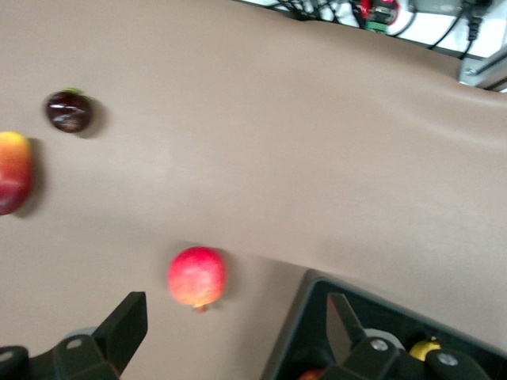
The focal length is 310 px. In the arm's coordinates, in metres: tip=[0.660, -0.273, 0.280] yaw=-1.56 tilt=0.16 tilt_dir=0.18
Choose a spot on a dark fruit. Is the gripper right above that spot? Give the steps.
Dark fruit: pixel (67, 107)
Spot straight below the gripper: (255, 250)
Error right in the image ≈ -0.255 m
Error up in the image ≈ 0.206 m
Image right, in the arm's axes = (cos(yaw), sin(yaw)) = (cos(-1.56), sin(-1.56)) = (0.011, -1.000)
Image up, in the arm's axes = (-sin(yaw), cos(yaw)) = (1.000, 0.011)
Move = error right × image right + error up × image up = -0.255 × (0.011, -1.000) + 0.206 × (1.000, 0.011) = (0.203, 0.257) m
New position = tip + move = (0.660, -0.273) + (0.203, 0.257) = (0.863, -0.016) m
Distance to move = √(0.203² + 0.257²) = 0.328 m
Lined up (within 0.02 m)? 0.328 ≥ 0.02, so no
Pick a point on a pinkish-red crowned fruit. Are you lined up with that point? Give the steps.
Pinkish-red crowned fruit: pixel (198, 271)
Spot straight below the gripper: (255, 250)
Error right in the image ≈ -0.069 m
Error up in the image ≈ -0.017 m
Image right, in the arm's axes = (cos(yaw), sin(yaw)) = (cos(-1.56), sin(-1.56)) = (0.011, -1.000)
Image up, in the arm's axes = (-sin(yaw), cos(yaw)) = (1.000, 0.011)
Move = error right × image right + error up × image up = -0.069 × (0.011, -1.000) + (-0.017) × (1.000, 0.011) = (-0.018, 0.069) m
New position = tip + move = (0.660, -0.273) + (-0.018, 0.069) = (0.642, -0.204) m
Distance to move = √((-0.018)² + 0.069²) = 0.071 m
Lined up (within 0.02 m)? 0.071 ≥ 0.02, so no
